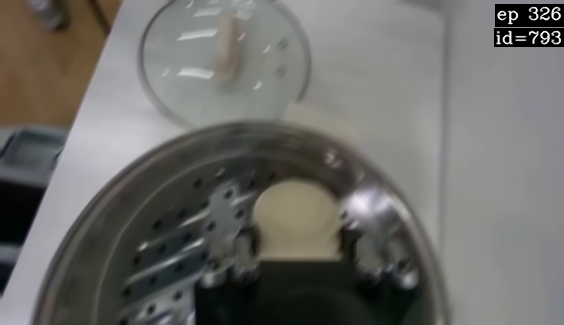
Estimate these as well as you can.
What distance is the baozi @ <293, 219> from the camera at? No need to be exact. 22 centimetres
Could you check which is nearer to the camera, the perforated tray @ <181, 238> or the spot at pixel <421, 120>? the perforated tray @ <181, 238>
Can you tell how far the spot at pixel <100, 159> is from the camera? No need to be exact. 43 centimetres
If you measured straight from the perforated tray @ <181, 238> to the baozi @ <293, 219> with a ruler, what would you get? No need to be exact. 13 centimetres
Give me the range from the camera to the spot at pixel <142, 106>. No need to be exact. 46 centimetres
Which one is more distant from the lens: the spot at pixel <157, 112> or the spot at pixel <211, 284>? the spot at pixel <157, 112>
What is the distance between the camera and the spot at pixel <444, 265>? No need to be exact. 45 centimetres
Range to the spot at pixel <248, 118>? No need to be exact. 47 centimetres
